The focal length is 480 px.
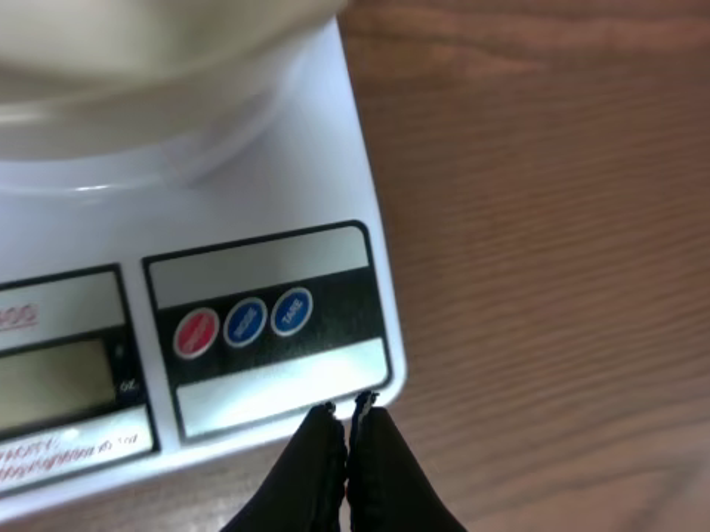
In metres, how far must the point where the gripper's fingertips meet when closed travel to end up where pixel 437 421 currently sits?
0.093

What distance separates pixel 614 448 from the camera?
19.9 cm

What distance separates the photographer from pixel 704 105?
232 mm

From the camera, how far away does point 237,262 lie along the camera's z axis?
144 millimetres

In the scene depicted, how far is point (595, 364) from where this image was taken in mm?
201

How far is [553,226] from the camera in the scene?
20.2cm

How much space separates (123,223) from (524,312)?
0.150m

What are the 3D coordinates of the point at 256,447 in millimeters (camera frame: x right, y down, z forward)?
(-33, 61, 160)

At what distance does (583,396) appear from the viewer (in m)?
0.198

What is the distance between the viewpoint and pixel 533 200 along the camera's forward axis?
20.1 cm

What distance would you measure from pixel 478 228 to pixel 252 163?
9.4 centimetres

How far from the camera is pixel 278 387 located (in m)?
0.149

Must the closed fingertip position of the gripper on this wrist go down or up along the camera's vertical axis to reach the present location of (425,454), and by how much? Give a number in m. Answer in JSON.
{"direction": "down", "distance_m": 0.036}

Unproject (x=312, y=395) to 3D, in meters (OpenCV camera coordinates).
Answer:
(-0.013, 0.041, 0.152)

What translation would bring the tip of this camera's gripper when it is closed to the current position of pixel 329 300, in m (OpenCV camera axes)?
(-0.007, -0.023, 0.057)

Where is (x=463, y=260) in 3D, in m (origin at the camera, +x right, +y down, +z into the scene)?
(0.043, -0.002, 0.189)

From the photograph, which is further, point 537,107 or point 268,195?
point 537,107

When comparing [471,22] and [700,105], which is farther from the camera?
[700,105]

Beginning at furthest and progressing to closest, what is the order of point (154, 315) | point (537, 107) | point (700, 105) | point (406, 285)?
point (700, 105) → point (537, 107) → point (406, 285) → point (154, 315)

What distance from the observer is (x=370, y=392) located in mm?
155

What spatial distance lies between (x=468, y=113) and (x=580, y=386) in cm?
12.2

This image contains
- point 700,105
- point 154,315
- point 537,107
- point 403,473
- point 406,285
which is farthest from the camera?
point 700,105

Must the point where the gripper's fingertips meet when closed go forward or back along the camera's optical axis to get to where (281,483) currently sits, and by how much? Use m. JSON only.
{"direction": "back", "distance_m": 0.030}

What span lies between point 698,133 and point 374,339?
195 millimetres

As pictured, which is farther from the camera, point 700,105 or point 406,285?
point 700,105

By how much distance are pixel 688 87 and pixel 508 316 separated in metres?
0.151

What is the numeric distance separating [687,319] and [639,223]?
49 millimetres
